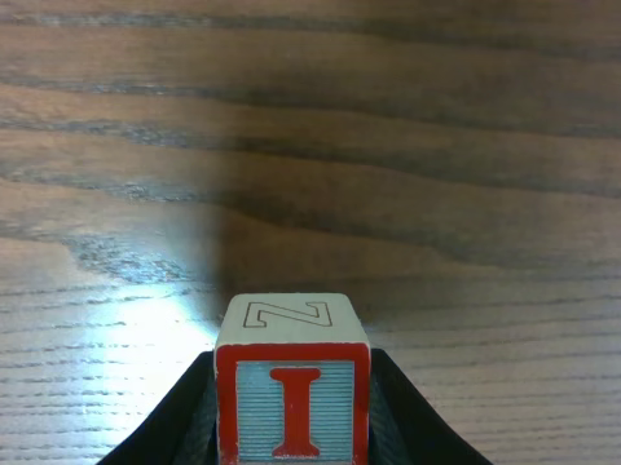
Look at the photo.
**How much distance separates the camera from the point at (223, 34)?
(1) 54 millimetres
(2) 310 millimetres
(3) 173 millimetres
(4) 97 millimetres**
4

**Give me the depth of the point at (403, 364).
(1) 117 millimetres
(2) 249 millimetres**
1

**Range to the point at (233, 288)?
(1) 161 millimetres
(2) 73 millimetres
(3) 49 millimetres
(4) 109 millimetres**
4

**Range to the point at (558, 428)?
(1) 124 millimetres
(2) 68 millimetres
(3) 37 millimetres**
1

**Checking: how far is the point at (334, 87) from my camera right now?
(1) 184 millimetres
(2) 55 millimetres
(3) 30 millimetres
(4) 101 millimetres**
4

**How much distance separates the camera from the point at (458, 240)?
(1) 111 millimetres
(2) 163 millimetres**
1

